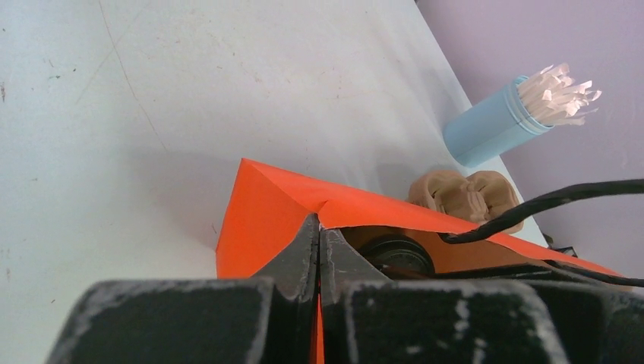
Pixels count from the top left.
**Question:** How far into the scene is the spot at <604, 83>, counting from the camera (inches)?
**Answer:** Approximately 23.7 inches

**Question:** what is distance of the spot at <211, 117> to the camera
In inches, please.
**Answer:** Approximately 16.8 inches

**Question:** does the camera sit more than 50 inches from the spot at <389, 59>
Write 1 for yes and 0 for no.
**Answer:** 0

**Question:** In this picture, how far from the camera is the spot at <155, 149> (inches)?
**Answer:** Approximately 14.8 inches

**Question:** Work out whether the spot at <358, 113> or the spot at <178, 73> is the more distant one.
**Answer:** The spot at <358, 113>

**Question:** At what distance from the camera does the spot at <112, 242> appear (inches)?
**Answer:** Approximately 12.7 inches

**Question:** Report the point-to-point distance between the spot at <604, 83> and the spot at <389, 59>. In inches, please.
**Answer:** Approximately 15.7 inches

